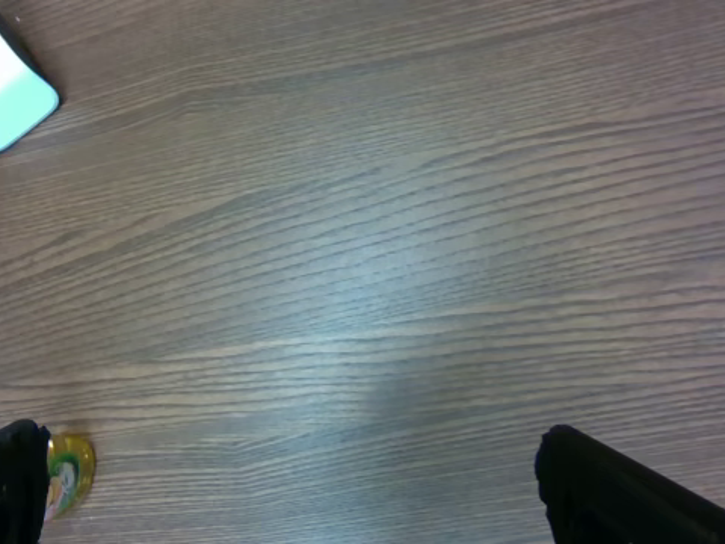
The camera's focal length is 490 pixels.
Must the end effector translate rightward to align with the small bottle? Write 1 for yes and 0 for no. 0
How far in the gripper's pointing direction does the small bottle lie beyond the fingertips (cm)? About 21 cm along the axis.
